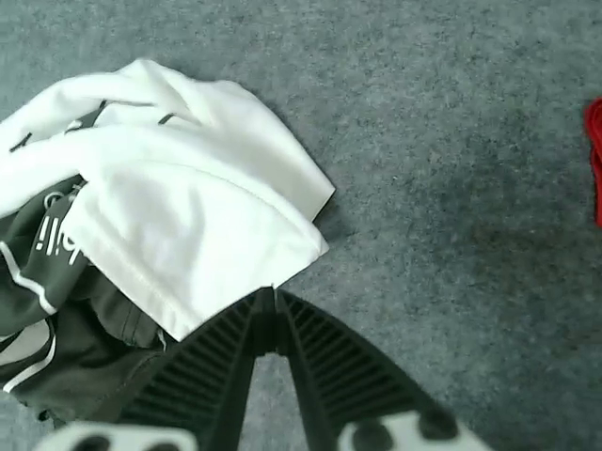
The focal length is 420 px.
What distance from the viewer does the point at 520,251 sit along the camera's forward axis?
26.8 cm

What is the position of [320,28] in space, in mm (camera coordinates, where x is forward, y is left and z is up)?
(315, -15, 147)

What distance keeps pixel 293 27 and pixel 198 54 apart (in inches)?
2.99

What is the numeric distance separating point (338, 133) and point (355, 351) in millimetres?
222

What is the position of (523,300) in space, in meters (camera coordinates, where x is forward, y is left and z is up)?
(0.264, -0.138, -0.045)

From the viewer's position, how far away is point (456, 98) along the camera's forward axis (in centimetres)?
29.1

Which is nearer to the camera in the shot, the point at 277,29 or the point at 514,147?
the point at 514,147

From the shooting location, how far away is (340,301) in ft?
0.924

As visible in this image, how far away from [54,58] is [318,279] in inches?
11.25

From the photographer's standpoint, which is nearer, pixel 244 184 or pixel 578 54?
pixel 244 184

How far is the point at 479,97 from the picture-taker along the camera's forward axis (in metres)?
0.288

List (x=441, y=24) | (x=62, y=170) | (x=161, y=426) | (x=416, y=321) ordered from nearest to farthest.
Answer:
(x=161, y=426), (x=62, y=170), (x=416, y=321), (x=441, y=24)

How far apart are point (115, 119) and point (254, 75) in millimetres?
108

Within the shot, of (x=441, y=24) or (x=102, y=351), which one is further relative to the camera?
(x=441, y=24)

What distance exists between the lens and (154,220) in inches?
8.81

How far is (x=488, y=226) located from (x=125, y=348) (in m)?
0.239

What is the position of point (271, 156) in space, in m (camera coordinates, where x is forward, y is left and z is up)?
(0.287, 0.019, 0.048)

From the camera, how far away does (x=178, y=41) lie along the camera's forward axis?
0.335 meters

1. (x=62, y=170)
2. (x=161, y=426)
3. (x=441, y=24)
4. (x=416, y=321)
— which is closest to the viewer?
(x=161, y=426)

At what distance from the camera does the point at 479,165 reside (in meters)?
0.281

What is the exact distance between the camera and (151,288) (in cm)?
22.8

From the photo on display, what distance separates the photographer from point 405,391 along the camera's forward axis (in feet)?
0.282

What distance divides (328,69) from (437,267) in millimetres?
160
